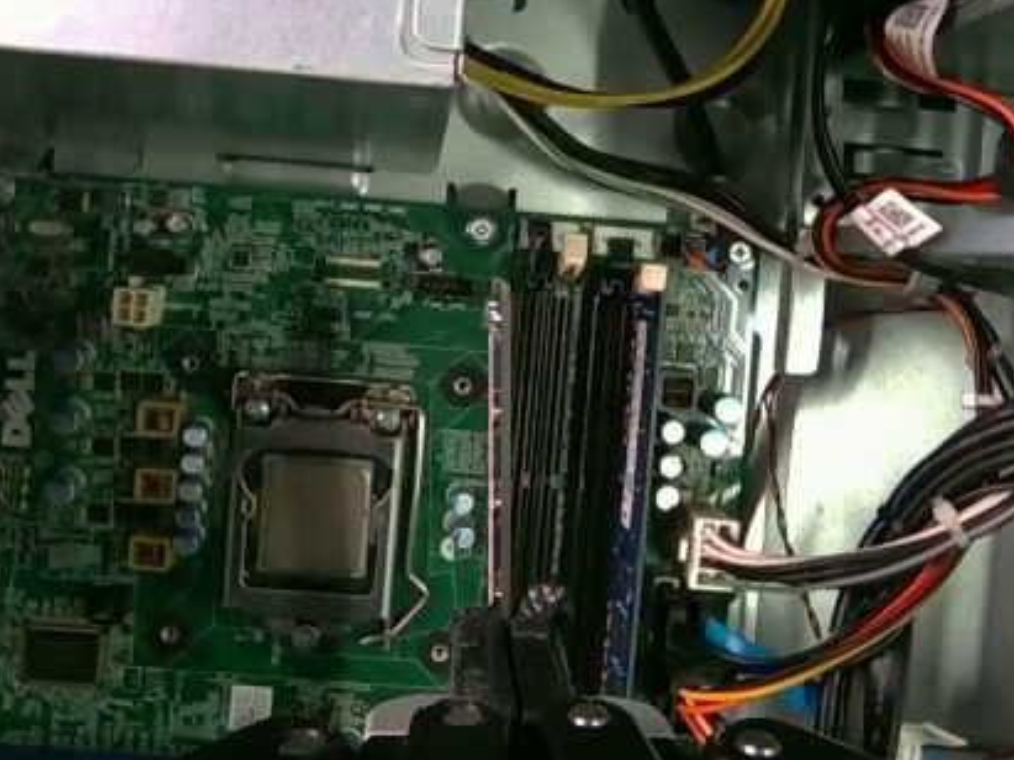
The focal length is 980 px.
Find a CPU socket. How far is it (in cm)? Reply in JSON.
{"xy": [326, 455], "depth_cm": 26.6}
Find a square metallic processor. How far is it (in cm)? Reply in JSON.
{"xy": [314, 516], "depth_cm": 26.5}
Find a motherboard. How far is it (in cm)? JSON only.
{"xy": [228, 435], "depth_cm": 26.9}
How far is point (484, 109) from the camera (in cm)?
28.1
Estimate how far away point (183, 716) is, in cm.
27.1
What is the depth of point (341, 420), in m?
0.267
